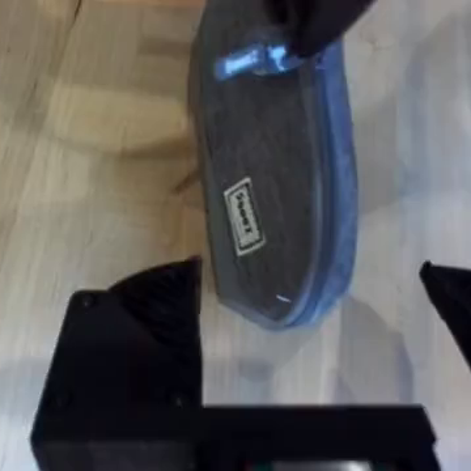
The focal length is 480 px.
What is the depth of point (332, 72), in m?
0.202
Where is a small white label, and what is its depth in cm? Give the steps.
Location: (250, 240)
Edge pixels: (236, 184), (252, 252)
Apparent size = √((252 - 236)² + (252 - 184)²) = 70 px
True size ≈ 3.4 cm
Depth = focal length · true size / apparent size = 480 · 3.4 / 70 = 23.3 cm
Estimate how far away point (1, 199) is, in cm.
27.7
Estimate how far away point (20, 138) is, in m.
0.291
